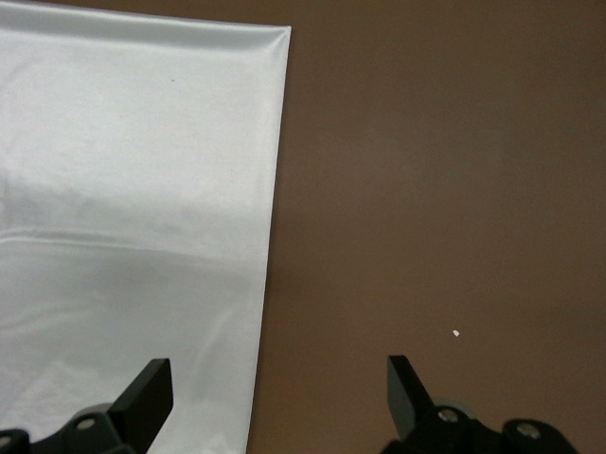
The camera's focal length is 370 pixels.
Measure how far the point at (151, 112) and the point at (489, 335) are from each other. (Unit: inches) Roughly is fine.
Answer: About 23 inches
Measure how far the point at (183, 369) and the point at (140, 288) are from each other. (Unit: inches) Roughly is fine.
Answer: About 5 inches
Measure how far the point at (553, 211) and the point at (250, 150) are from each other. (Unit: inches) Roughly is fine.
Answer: About 17 inches
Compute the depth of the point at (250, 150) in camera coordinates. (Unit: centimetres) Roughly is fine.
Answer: About 52 centimetres
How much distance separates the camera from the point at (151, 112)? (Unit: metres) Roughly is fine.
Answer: About 0.52 metres
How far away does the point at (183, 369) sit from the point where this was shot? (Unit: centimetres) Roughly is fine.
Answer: About 56 centimetres
